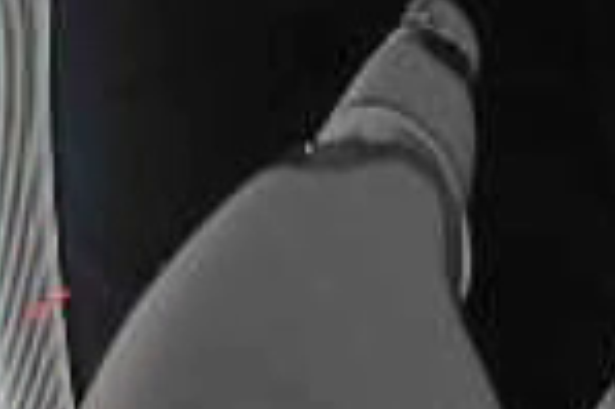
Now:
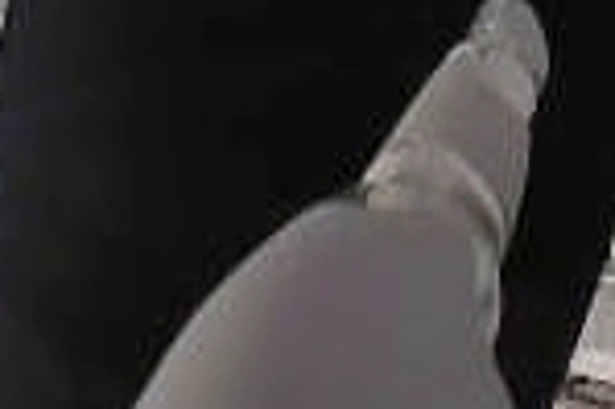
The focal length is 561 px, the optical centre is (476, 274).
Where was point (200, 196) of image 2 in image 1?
[283, 114]
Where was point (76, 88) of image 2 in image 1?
[135, 39]
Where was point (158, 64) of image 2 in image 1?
out of view
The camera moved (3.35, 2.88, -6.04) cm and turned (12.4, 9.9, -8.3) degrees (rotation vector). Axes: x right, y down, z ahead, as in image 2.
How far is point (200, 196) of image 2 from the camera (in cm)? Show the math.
In image 1: (283, 114)
Lens distortion: too large to triangulate
Depth ~ 86.7 cm
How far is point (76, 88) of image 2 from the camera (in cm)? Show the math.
In image 1: (135, 39)
Lens distortion: too large to triangulate
Depth ~ 104.2 cm
